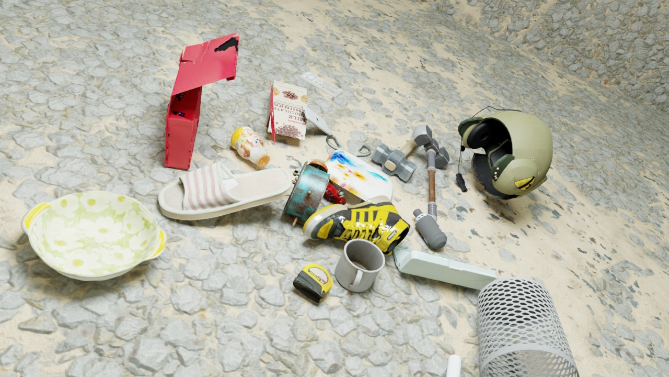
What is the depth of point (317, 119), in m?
1.273
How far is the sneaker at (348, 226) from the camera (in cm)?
100.1
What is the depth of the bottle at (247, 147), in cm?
112.3
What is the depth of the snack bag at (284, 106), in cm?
128.0
